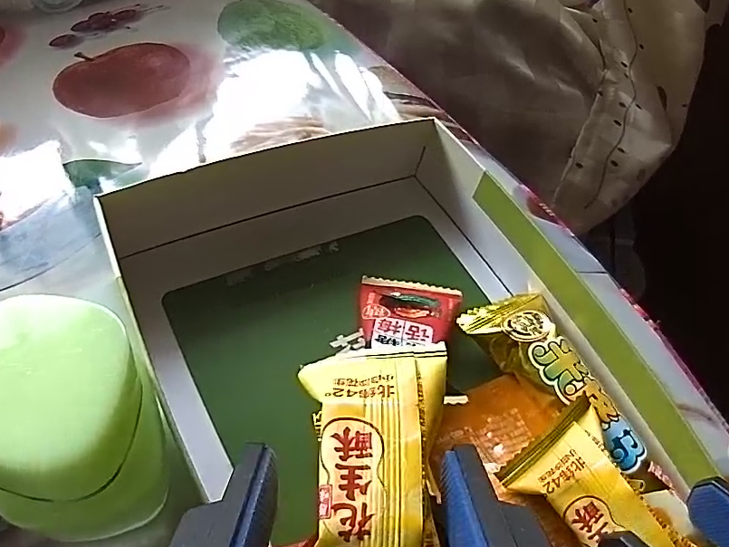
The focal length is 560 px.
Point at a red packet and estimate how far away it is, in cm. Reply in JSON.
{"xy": [400, 313], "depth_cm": 19.9}
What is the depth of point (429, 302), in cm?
20.8
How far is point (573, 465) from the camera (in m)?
0.15
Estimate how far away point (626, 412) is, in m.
0.19
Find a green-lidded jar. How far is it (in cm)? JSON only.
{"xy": [48, 399], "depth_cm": 10.9}
